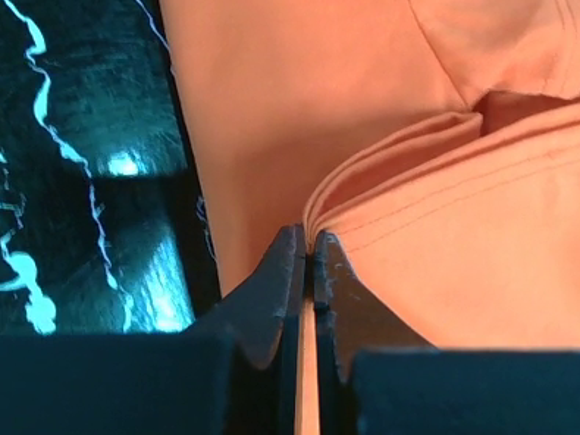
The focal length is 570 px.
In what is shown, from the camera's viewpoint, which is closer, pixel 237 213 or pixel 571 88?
pixel 237 213

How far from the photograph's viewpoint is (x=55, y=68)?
0.582 feet

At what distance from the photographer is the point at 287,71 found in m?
0.199

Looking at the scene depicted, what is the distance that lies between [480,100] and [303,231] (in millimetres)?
124

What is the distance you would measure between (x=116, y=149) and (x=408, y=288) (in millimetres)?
112

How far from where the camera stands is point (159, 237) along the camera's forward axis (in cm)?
20.1

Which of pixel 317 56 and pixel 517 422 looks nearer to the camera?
pixel 517 422

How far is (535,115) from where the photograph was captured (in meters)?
0.216

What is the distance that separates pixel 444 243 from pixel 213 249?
8.5 cm

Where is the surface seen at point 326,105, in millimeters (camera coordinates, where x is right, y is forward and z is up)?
(13, 206, 41)

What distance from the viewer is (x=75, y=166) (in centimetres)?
18.5

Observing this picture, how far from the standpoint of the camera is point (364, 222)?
0.600ft

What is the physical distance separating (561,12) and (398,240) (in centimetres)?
13.7

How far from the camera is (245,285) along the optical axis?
10.7cm

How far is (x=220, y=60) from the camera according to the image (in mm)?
189

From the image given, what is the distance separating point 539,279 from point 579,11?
12.3cm

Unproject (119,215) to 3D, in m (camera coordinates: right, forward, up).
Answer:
(-0.056, 0.194, 0.001)

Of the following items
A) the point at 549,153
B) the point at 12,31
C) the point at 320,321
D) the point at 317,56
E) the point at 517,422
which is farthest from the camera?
the point at 549,153

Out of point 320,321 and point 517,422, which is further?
point 320,321

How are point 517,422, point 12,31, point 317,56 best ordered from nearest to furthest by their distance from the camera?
point 517,422 → point 12,31 → point 317,56

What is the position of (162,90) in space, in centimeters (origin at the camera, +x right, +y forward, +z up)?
(-4.3, 19.3, 4.3)

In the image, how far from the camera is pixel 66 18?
17.6 centimetres
